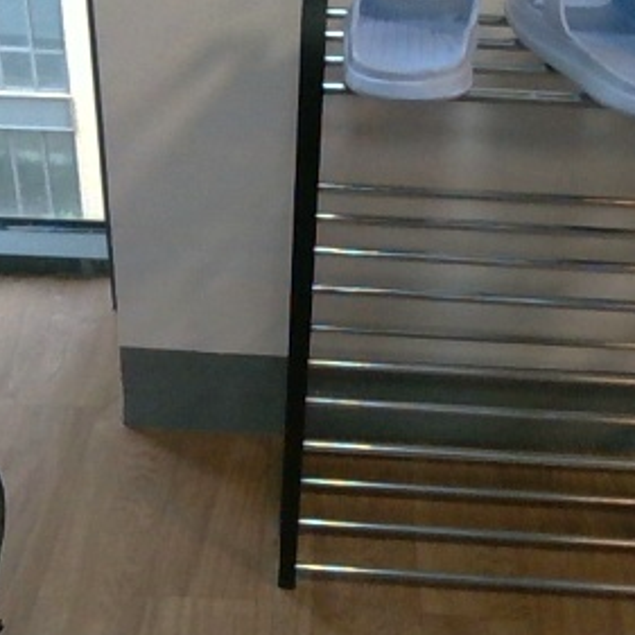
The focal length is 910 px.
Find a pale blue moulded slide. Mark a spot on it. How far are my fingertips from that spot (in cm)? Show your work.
Where the fingertips would meet: pixel (358, 483), depth ~ 10.2 cm
Pale blue moulded slide: pixel (412, 14), depth ~ 64.9 cm
Ahead = object depth - fingertip depth = 64.9 - 10.2 = 54.7 cm
Right of the fingertips ~ 8.7 cm
Down from the fingertips ~ -22.2 cm
Distance = sqrt(ahead**2 + right**2 + down**2) = sqrt(54.7**2 + 8.7**2 + (-22.2)**2) = 59.7 cm
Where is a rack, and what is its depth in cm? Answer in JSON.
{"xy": [464, 473], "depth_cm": 92.4}
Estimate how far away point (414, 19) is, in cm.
64.6
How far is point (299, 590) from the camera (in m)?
0.828
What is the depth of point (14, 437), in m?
1.005
